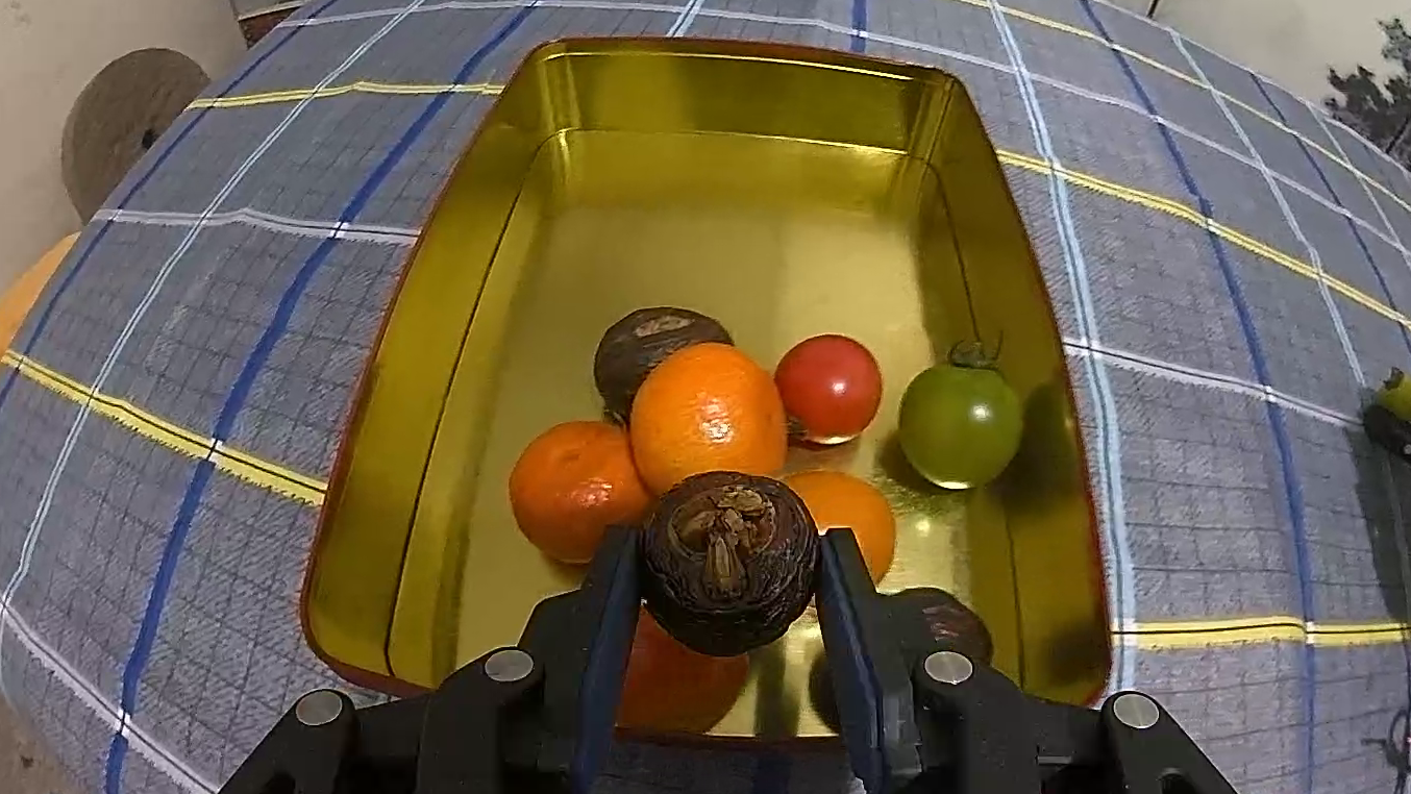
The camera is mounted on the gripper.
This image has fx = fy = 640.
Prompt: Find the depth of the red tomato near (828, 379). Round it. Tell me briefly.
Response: 17cm, roughly.

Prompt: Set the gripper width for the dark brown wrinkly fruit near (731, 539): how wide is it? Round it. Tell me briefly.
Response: Best guess: 3cm.

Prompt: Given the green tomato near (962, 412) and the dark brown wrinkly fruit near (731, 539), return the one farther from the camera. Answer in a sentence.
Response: The more distant is the green tomato.

